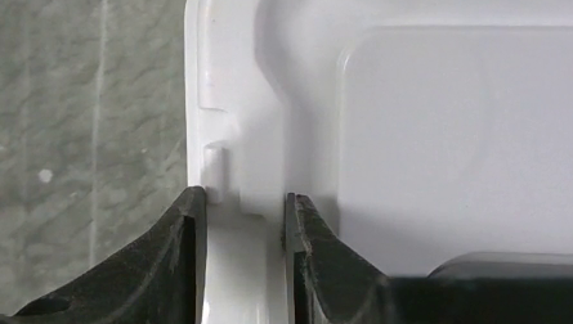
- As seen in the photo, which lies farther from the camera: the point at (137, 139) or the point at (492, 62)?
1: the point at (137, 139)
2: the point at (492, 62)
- 1
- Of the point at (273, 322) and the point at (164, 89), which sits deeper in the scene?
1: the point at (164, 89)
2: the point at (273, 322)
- 1
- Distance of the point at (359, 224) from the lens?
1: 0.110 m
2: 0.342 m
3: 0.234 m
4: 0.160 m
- 4
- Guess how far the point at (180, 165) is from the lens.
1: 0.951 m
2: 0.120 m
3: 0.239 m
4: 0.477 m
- 3
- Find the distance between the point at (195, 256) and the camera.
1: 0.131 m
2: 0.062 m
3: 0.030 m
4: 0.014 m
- 1
